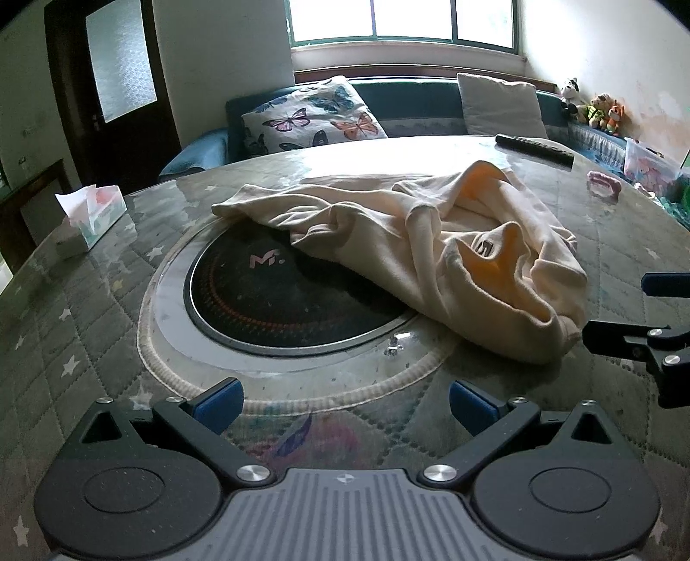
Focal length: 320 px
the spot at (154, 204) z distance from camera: 43.2 centimeters
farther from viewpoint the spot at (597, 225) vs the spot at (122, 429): the spot at (597, 225)
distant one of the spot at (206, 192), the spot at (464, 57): the spot at (464, 57)
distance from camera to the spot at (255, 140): 137.2 centimeters
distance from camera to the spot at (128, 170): 173.1 centimeters
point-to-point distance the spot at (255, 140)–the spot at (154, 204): 114.3 centimeters
